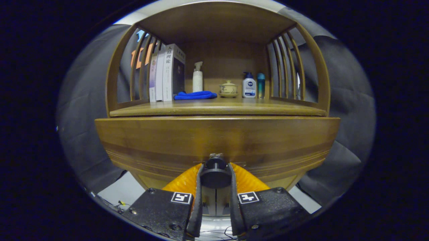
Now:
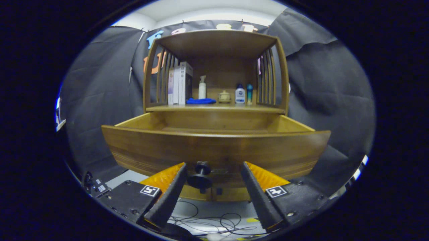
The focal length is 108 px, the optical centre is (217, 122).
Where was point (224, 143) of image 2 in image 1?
moved
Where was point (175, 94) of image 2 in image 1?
[158, 87]
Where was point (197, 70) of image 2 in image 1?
[191, 58]
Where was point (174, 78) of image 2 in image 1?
[157, 65]
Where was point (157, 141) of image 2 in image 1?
moved
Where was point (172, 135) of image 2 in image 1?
moved
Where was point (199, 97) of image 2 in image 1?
[194, 90]
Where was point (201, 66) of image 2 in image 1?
[196, 51]
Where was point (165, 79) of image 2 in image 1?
[145, 69]
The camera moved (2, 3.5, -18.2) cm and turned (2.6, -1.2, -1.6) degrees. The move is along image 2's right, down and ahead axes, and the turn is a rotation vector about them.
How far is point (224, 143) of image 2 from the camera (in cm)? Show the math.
Same point in image 1: it moved, so can't triangulate
Depth by eye ≈ 15.0 cm
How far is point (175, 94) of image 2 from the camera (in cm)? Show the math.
Same point in image 1: (158, 87)
Lens distortion: too large to triangulate
Depth by eye ≈ 52.5 cm
